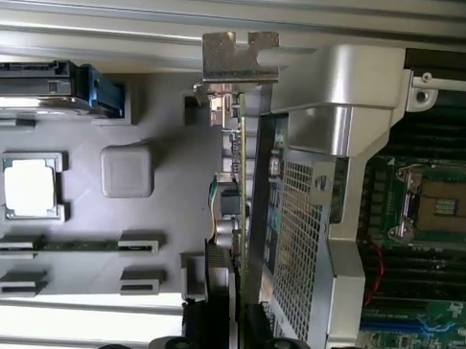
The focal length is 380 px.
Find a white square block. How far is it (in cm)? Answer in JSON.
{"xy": [127, 163], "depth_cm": 21.0}
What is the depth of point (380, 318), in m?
0.36
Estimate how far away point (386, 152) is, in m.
0.34
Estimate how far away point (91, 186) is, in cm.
35.1
